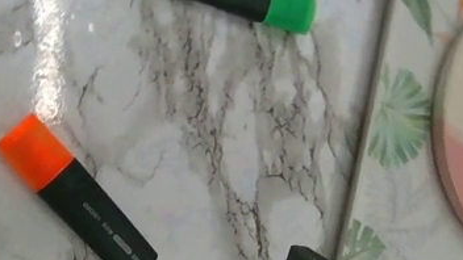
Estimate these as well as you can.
Which is closer: the green cap seen at (292, 5), the orange cap seen at (32, 150)? The orange cap, I think.
Estimate how far the orange cap seen at (32, 150) lies from the green cap seen at (292, 5) in the physical scene. Use inches. Roughly is fine. Around 7 in, point to point.
teleop here, will the orange cap seen at (32, 150) fit between the pads at 2 in open? Yes.
